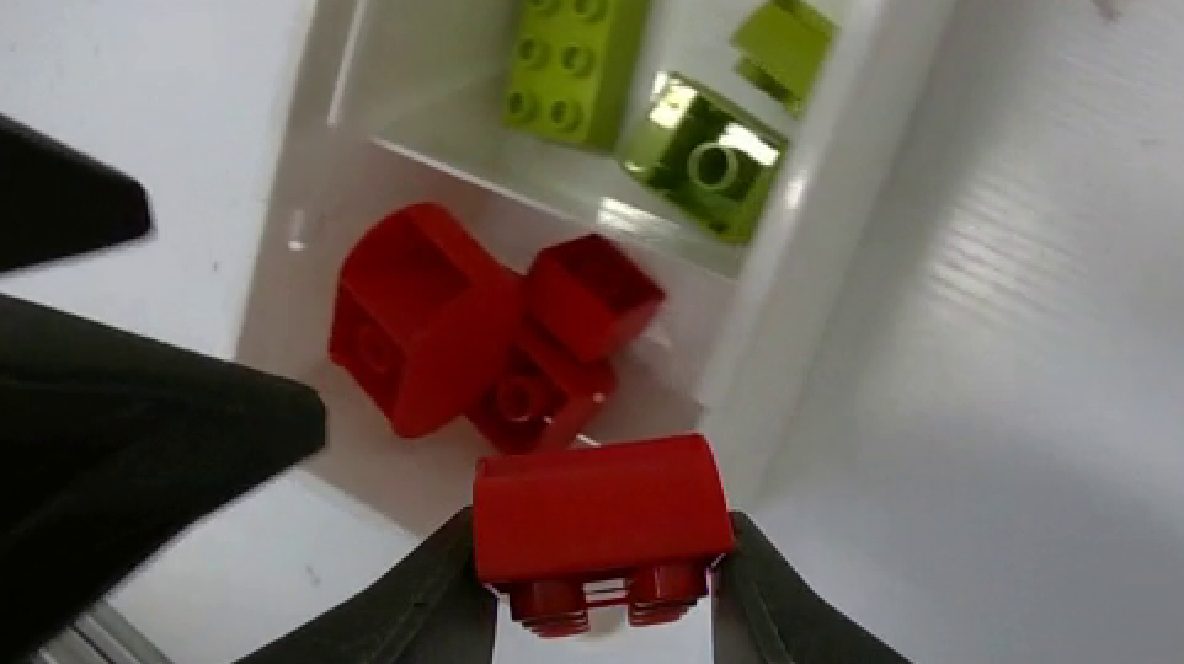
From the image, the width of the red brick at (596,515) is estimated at 0.021 m.
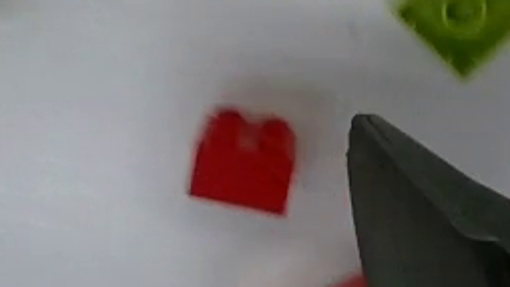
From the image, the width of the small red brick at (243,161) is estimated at 0.031 m.
